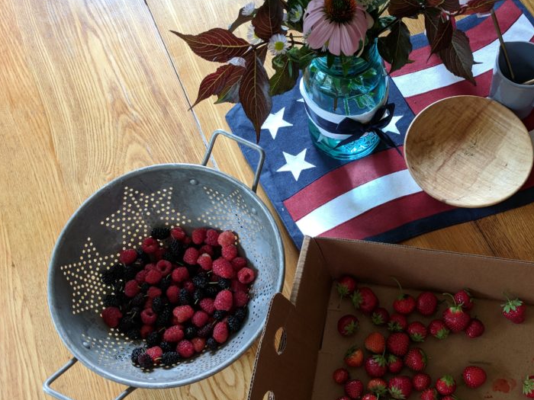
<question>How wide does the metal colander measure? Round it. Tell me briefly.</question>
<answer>Maybe 9 in.</answer>
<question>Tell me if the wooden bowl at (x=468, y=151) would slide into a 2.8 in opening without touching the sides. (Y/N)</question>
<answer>N</answer>
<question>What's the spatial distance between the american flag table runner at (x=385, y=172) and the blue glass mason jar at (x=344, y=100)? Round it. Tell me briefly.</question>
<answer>~5 in</answer>
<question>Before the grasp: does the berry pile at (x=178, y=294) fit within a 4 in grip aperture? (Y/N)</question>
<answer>N</answer>
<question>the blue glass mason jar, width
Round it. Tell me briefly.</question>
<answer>Looks like 4 in.</answer>
